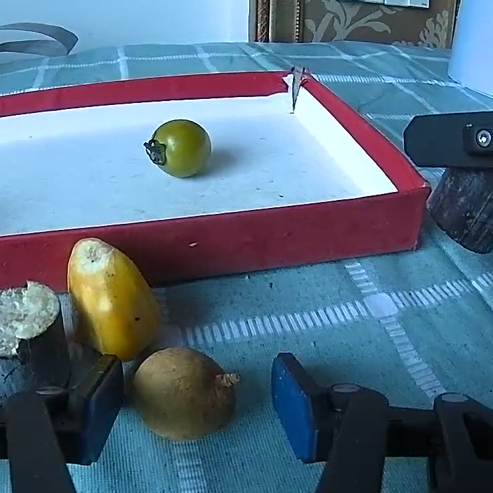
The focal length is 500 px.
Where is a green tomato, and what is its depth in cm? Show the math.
Pixel: (181, 148)
Edges: (156, 128), (206, 167)
Size in the image = √((206 − 156)² + (167 − 128)²) = 63 px
Real size ≈ 3.6 cm
Depth = focal length × real size ÷ size in the image = 500 × 3.6 ÷ 63 = 28.6 cm
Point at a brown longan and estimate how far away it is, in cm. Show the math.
Pixel: (185, 394)
Edges: (139, 366), (225, 424)
Size in the image = √((225 − 139)² + (424 − 366)²) = 104 px
Real size ≈ 3.2 cm
Depth = focal length × real size ÷ size in the image = 500 × 3.2 ÷ 104 = 15.4 cm
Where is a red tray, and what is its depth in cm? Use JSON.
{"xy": [247, 240], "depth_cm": 20.3}
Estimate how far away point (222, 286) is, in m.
0.213
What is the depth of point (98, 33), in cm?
71.2
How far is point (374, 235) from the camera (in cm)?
21.8
